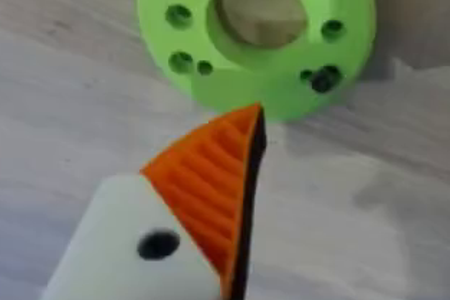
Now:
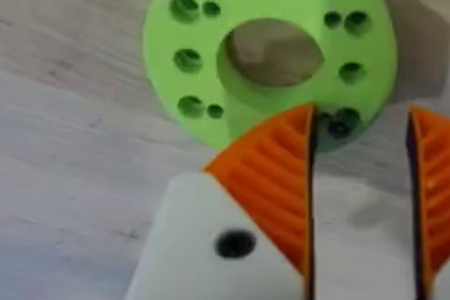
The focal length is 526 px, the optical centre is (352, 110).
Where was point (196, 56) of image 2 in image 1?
[186, 13]
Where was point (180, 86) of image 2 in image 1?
[171, 42]
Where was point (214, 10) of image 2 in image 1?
out of view
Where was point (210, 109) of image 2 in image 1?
[200, 66]
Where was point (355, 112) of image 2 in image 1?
[337, 70]
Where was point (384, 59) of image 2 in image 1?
[364, 18]
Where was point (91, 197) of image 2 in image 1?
[85, 158]
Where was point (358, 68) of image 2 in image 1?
[340, 26]
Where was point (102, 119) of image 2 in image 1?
[98, 80]
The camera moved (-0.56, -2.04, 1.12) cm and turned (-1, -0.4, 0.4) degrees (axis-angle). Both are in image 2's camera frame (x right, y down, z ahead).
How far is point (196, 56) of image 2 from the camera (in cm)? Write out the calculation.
Same point in image 1: (186, 13)
Lens distortion: small
With the camera's turn undone = (186, 13) rotated by (1, 0.4, -0.4) degrees = (189, 5)
Shift in y = 5 - 56 = -51 px
Pixels from centre = 5 - 110 = -105 px
Depth = (focal length × move down - pixels from centre × move ahead) / shift = (526 × (-2.04) - (-105) × 1.12) / (-51) = (-1073.04 - (-117.6)) / (-51) = -955.44 / (-51) = 18.7 cm
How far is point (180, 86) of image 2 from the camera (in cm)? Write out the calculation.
Same point in image 1: (171, 42)
Lens distortion: small
With the camera's turn undone = (171, 42) rotated by (1, 0.4, -0.4) degrees = (174, 34)
Shift in y = 34 - 86 = -52 px
Pixels from centre = 34 - 110 = -76 px
Depth = (focal length × move down - pixels from centre × move ahead) / shift = (526 × (-2.04) - (-76) × 1.12) / (-52) = (-1073.04 - (-85.12)) / (-52) = -987.92 / (-52) = 19.0 cm
